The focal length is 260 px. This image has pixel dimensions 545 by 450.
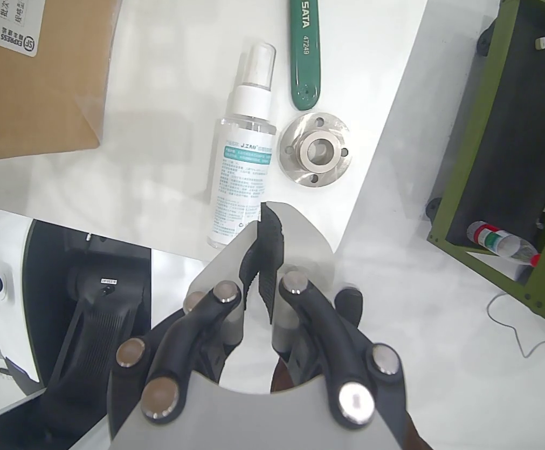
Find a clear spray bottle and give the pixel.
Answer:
(240, 175)

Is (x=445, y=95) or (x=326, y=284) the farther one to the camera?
(x=445, y=95)

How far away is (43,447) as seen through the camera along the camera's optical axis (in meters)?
0.496

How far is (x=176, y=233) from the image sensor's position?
22.9cm

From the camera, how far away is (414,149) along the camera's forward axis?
790 mm

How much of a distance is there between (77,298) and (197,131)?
670mm

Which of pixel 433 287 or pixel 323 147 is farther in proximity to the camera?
pixel 433 287

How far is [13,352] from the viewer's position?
60.1cm

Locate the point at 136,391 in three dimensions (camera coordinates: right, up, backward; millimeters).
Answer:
(-34, -42, -62)

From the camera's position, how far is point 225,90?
0.193m

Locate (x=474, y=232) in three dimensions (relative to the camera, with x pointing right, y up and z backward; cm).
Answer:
(57.0, -2.2, -72.1)

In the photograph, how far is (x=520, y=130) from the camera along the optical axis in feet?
2.155

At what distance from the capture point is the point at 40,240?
1.790 ft

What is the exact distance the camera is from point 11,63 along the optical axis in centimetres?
11.3

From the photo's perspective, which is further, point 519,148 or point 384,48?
point 519,148

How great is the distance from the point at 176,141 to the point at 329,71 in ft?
0.424

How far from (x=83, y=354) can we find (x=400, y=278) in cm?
97.7

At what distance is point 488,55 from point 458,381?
121.6cm
